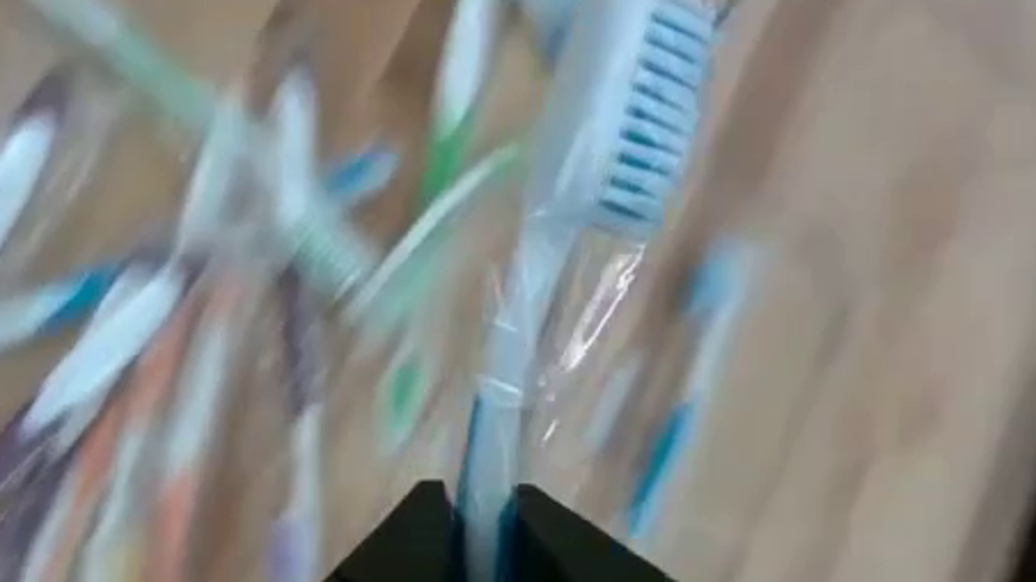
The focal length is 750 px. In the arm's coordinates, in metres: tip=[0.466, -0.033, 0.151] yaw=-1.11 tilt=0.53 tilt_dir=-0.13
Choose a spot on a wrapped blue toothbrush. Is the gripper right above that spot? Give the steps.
Wrapped blue toothbrush: pixel (594, 177)
Where the gripper would land: (301, 472)
Offset right in the image ~ 0.011 m
Offset up in the image ~ 0.046 m
Image right, in the arm's axes = (cos(yaw), sin(yaw)) = (cos(-1.11), sin(-1.11)) = (0.445, -0.896)
Image up, in the arm's axes = (-sin(yaw), cos(yaw)) = (0.896, 0.445)
Move = offset right * image right + offset up * image up = 0.011 * (0.445, -0.896) + 0.046 * (0.896, 0.445) = (0.046, 0.011) m
Target = tip + move = (0.466, -0.033) + (0.046, 0.011) = (0.512, -0.022) m
Length of the move = sqrt(0.046**2 + 0.011**2) = 0.047 m
Lined up (within 0.02 m)? 0.047 >= 0.02, so no
